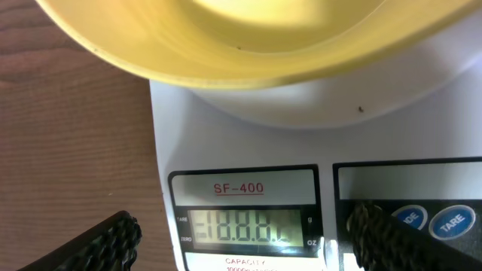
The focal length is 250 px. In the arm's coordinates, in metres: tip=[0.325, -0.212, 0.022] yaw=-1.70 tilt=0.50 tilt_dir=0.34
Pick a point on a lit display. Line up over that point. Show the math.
Lit display: pixel (248, 225)
Where the gripper would land: (247, 212)
Offset right in the image ~ 0.000 m
Offset up in the image ~ -0.007 m
Image right, in the arm's axes = (cos(yaw), sin(yaw)) = (cos(-1.70), sin(-1.70)) = (-0.129, -0.992)
Image up, in the arm's axes = (-sin(yaw), cos(yaw)) = (0.992, -0.129)
Move = offset right * image right + offset up * image up = 0.000 * (-0.129, -0.992) + (-0.007) * (0.992, -0.129) = (-0.007, 0.001) m
New position = tip + move = (0.325, -0.212) + (-0.007, 0.001) = (0.318, -0.211) m
Distance to move = sqrt((-0.007)**2 + 0.001**2) = 0.007 m
Already lined up (within 0.02 m)? 0.007 < 0.02, so yes
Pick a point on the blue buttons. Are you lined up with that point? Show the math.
Blue buttons: pixel (452, 221)
Where the gripper would land: (247, 212)
Offset right in the image ~ 0.077 m
Offset up in the image ~ 0.003 m
Image right, in the arm's axes = (cos(yaw), sin(yaw)) = (cos(-1.70), sin(-1.70)) = (-0.129, -0.992)
Image up, in the arm's axes = (-sin(yaw), cos(yaw)) = (0.992, -0.129)
Move = offset right * image right + offset up * image up = 0.077 * (-0.129, -0.992) + 0.003 * (0.992, -0.129) = (-0.007, -0.077) m
New position = tip + move = (0.325, -0.212) + (-0.007, -0.077) = (0.318, -0.289) m
Distance to move = sqrt((-0.007)**2 + (-0.077)**2) = 0.077 m
Lined up (within 0.02 m)? 0.077 >= 0.02, so no
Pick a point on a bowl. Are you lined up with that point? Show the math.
Bowl: pixel (248, 38)
Where the gripper would land: (247, 212)
Offset right in the image ~ 0.004 m
Offset up in the image ~ 0.068 m
Image right, in the arm's axes = (cos(yaw), sin(yaw)) = (cos(-1.70), sin(-1.70)) = (-0.129, -0.992)
Image up, in the arm's axes = (-sin(yaw), cos(yaw)) = (0.992, -0.129)
Move = offset right * image right + offset up * image up = 0.004 * (-0.129, -0.992) + 0.068 * (0.992, -0.129) = (0.067, -0.013) m
New position = tip + move = (0.325, -0.212) + (0.067, -0.013) = (0.392, -0.225) m
Distance to move = sqrt(0.067**2 + (-0.013)**2) = 0.068 m
Lined up (within 0.02 m)? 0.068 >= 0.02, so no
